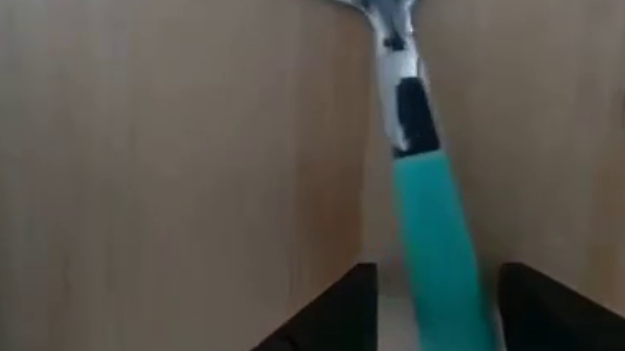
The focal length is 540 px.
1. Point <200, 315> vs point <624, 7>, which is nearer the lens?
Point <624, 7>
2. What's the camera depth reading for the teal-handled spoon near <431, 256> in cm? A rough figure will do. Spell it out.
Ten centimetres
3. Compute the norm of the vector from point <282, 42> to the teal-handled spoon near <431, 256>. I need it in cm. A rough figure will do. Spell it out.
Five centimetres
